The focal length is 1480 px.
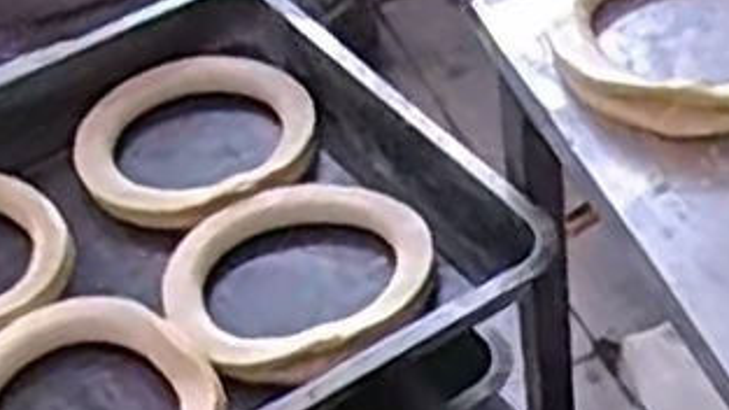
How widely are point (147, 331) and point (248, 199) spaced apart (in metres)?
0.128

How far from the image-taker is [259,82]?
1113mm

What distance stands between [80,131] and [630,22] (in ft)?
1.525

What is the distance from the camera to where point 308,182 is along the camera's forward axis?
1.025m

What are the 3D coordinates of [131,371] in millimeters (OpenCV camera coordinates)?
(-141, 101, 899)

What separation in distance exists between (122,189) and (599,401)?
102.8cm

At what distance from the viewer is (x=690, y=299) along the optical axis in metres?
0.659

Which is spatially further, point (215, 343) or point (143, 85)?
point (143, 85)

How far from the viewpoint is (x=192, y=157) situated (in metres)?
1.076

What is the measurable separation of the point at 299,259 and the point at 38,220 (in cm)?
18.6

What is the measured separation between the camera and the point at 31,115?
44.54 inches

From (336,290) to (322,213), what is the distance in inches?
2.97

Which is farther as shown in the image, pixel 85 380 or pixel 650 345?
pixel 650 345

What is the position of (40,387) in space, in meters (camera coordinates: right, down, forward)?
(-0.193, 0.109, 0.889)

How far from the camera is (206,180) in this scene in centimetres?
105.9

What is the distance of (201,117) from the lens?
3.652ft

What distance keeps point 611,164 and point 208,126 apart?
443 mm

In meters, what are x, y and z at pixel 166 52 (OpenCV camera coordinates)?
(-0.155, -0.119, 1.176)

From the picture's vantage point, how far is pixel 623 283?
1856mm

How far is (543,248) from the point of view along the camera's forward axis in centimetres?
88.8

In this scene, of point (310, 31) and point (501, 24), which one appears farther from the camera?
point (310, 31)
